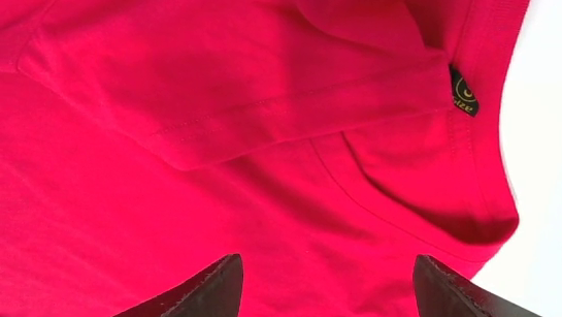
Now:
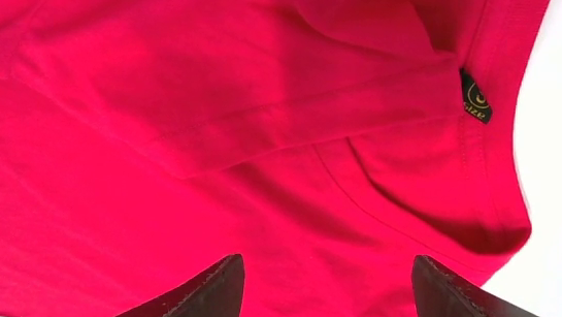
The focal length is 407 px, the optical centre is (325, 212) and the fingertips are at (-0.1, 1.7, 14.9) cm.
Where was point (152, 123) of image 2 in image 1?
[156, 116]
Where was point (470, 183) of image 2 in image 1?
[460, 175]
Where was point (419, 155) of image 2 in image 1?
[411, 149]
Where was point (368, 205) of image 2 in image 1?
[363, 199]
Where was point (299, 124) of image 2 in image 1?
[298, 118]
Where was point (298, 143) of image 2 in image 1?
[297, 136]
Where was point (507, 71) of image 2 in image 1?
[493, 67]
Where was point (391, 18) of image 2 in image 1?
[382, 15]
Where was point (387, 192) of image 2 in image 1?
[380, 186]
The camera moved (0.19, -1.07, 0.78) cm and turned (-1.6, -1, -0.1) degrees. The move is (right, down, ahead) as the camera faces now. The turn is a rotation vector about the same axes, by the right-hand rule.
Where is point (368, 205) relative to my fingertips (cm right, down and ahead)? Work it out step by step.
Same point in image 1: (363, 199)
Lens distortion: small, but the point shifts too little to triangulate reliably
Depth by eye ≈ 21.3 cm
Right of the camera = (x - centre x) · depth / focal length = (368 - 325) · 21.3 / 407 = 2.3 cm
Down from the camera = (y - centre y) · depth / focal length = (205 - 212) · 21.3 / 407 = -0.4 cm
Offset = (right, down, depth) - fingertips = (2.3, -0.4, 21.3) - (-0.1, 1.7, 14.9) = (2.4, -2.1, 6.4) cm
If I closed now, would that point be between the fingertips? no
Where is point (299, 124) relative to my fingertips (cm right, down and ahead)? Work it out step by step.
Same point in image 1: (298, 118)
Lens distortion: small
Corrected for the turn = (298, 118) rotated by (1.6, 1, 0.1) degrees = (305, 106)
Parallax in y = 106 - 124 = -18 px
Pixels from centre = 106 - 212 = -106 px
Depth = (focal length · move down - pixels from centre · move ahead) / parallax = (407 · (-1.07) - (-106) · 0.78) / (-18) = (-435.49 - (-82.68)) / (-18) = -352.81 / (-18) = 19.6 cm
Right of the camera = (x - centre x) · depth / focal length = (299 - 325) · 19.6 / 407 = -1.3 cm
Down from the camera = (y - centre y) · depth / focal length = (124 - 212) · 19.6 / 407 = -4.2 cm
Offset = (right, down, depth) - fingertips = (-1.3, -4.2, 19.6) - (-0.1, 1.7, 14.9) = (-1.2, -5.9, 4.7) cm
If I closed now, would that point be between the fingertips? no
